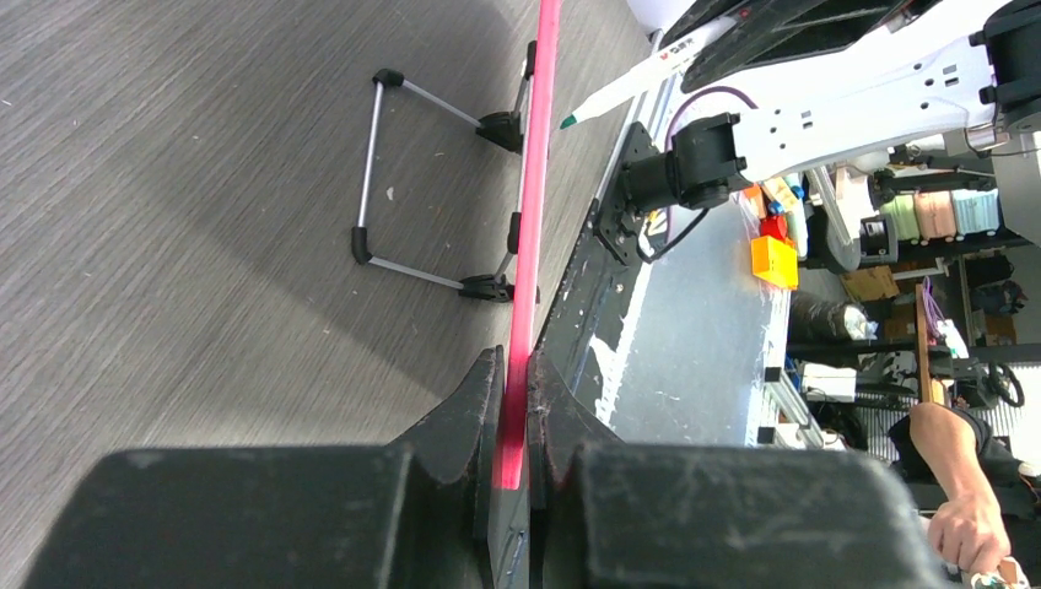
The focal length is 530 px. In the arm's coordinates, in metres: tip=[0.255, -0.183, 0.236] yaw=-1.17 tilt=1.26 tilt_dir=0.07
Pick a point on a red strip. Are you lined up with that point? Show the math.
Red strip: pixel (522, 325)
Where the gripper would land, going straight down: (239, 396)
Offset right in the picture ≈ -0.009 m (as if seen from straight overhead; perspective puts the point's pixel right of the landing spot)
Offset up in the picture ≈ 0.007 m
Picture right, in the arm's axes = (cos(yaw), sin(yaw)) = (cos(-1.17), sin(-1.17)) = (0.390, -0.921)
Picture up, in the arm's axes = (-sin(yaw), cos(yaw)) = (0.921, 0.390)
Move = offset right * picture right + offset up * picture up = -0.009 * (0.390, -0.921) + 0.007 * (0.921, 0.390) = (0.003, 0.011) m
New position = tip + move = (0.255, -0.183) + (0.003, 0.011) = (0.258, -0.172) m
Distance to move = sqrt(0.003^2 + 0.011^2) = 0.011 m
Lined up (within 0.02 m)? 0.011 < 0.02, so yes
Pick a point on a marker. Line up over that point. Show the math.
Marker: pixel (678, 55)
Where the gripper would land, going straight down: (239, 396)
Offset right in the picture ≈ 0.062 m
Offset up in the picture ≈ 0.120 m
Picture right, in the arm's axes = (cos(yaw), sin(yaw)) = (cos(-1.17), sin(-1.17)) = (0.390, -0.921)
Picture up, in the arm's axes = (-sin(yaw), cos(yaw)) = (0.921, 0.390)
Move = offset right * picture right + offset up * picture up = 0.062 * (0.390, -0.921) + 0.120 * (0.921, 0.390) = (0.135, -0.010) m
New position = tip + move = (0.255, -0.183) + (0.135, -0.010) = (0.390, -0.193) m
Distance to move = sqrt(0.135^2 + (-0.010)^2) = 0.135 m
Lined up already (within 0.02 m)? 0.135 >= 0.02, so no
